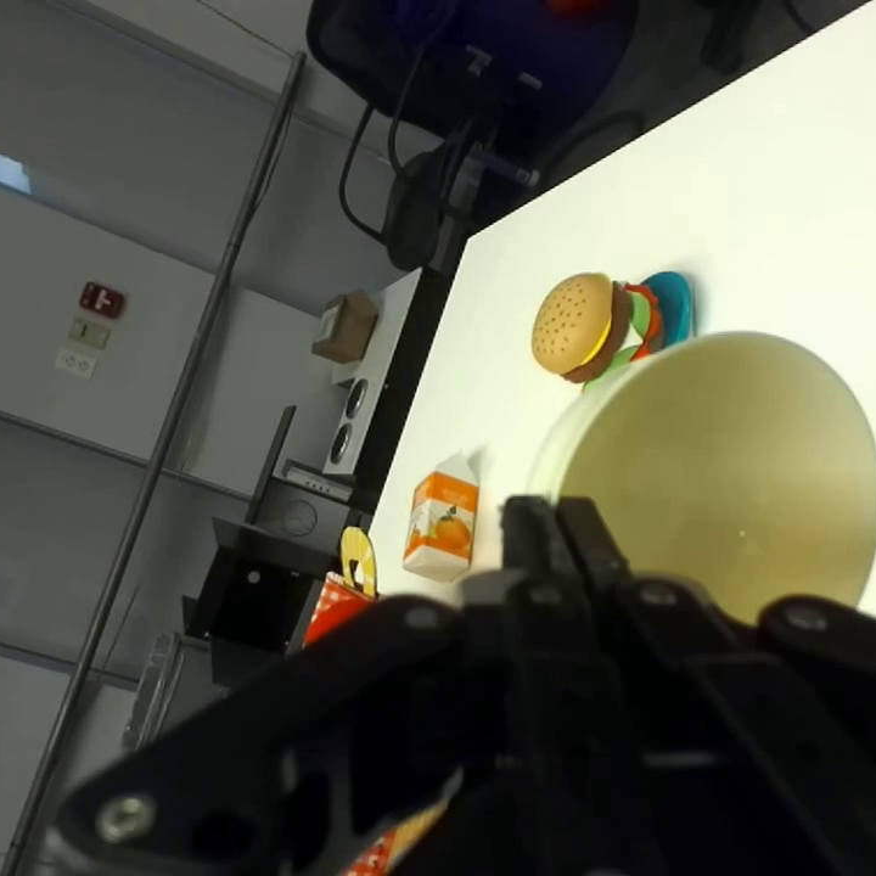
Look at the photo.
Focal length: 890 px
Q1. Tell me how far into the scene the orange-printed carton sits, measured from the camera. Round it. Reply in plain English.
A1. The orange-printed carton sits 69 centimetres from the camera.

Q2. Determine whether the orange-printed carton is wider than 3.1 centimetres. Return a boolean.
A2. true

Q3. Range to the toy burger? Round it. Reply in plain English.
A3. The camera sees the toy burger at a depth of 53 centimetres.

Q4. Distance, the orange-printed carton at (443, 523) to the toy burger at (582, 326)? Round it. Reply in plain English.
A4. The direct distance between the orange-printed carton and the toy burger works out to 22 centimetres.

